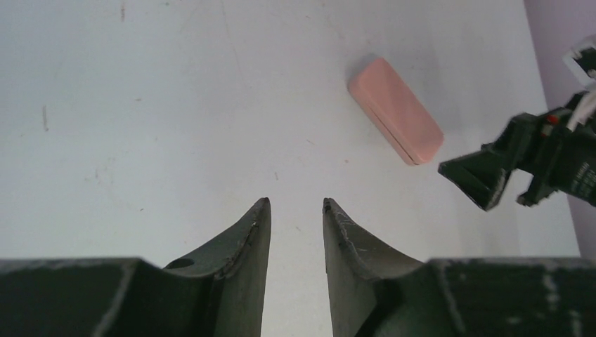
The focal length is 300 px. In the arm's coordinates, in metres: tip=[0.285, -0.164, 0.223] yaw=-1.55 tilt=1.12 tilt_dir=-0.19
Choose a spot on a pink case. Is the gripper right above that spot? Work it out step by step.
Pink case: at (381, 93)
Where the gripper would land: (223, 219)
Offset right in the picture ≈ 0.206 m
Offset up in the picture ≈ 0.177 m
Picture right, in the arm's axes = (cos(yaw), sin(yaw)) = (cos(-1.55), sin(-1.55)) = (0.021, -1.000)
Picture up, in the arm's axes = (-sin(yaw), cos(yaw)) = (1.000, 0.021)
Move = offset right × picture right + offset up × picture up = 0.206 × (0.021, -1.000) + 0.177 × (1.000, 0.021) = (0.181, -0.202) m
Target = tip + move = (0.285, -0.164) + (0.181, -0.202) = (0.466, -0.366) m
Length of the move = √(0.181² + (-0.202)²) = 0.271 m
Lined up (within 0.02 m)? 0.271 ≥ 0.02, so no
